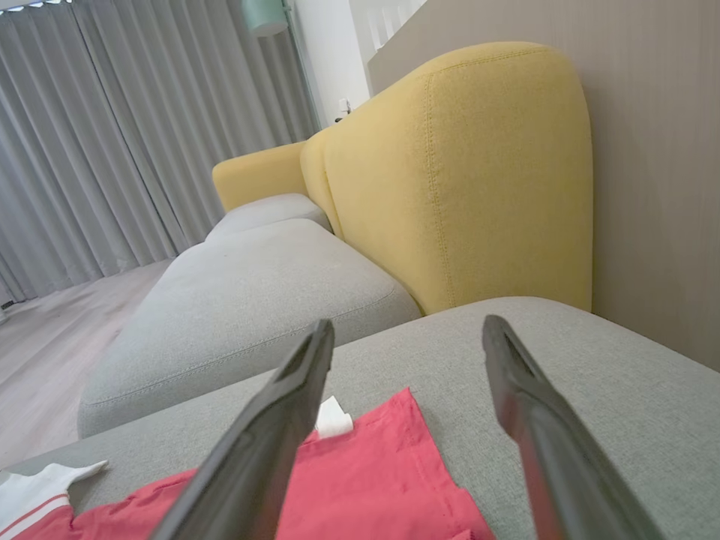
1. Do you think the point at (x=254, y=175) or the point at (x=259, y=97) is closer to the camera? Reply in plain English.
In the comparison between the point at (x=254, y=175) and the point at (x=259, y=97), the closer to the camera is the point at (x=254, y=175).
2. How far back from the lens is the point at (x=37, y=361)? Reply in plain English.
The camera sees the point at (x=37, y=361) at a depth of 1.80 metres.
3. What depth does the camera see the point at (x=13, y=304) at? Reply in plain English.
From the viewpoint of this photo, the point at (x=13, y=304) is 3.27 metres away.
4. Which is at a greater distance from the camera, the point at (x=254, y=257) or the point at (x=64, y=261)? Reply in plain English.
Comparing the point at (x=254, y=257) with the point at (x=64, y=261), the object at greater depth is the point at (x=64, y=261).
